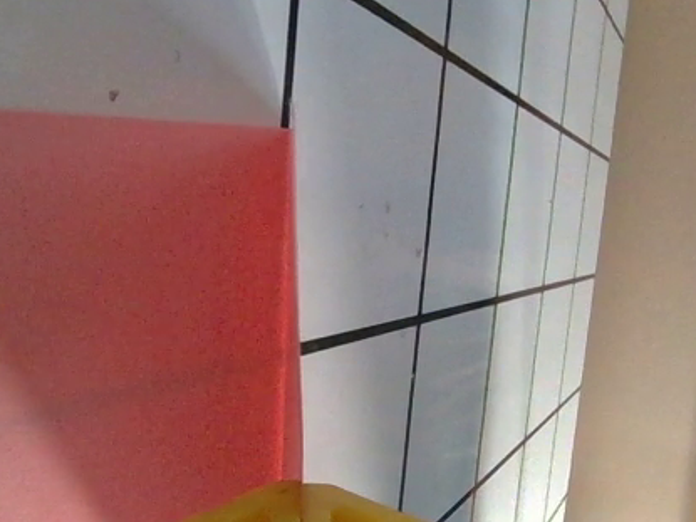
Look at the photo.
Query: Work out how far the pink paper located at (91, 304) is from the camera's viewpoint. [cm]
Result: approximately 11.8 centimeters
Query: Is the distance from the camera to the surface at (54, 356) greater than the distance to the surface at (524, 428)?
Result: no
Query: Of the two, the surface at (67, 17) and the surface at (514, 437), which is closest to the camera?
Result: the surface at (67, 17)
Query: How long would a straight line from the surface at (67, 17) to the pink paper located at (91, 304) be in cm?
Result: approximately 5.0 centimeters
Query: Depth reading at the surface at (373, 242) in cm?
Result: approximately 21.7 centimeters
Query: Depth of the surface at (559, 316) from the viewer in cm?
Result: approximately 49.0 centimeters
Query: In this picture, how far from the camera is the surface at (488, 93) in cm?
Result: approximately 30.0 centimeters
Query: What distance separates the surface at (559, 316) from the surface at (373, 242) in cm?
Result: approximately 31.2 centimeters
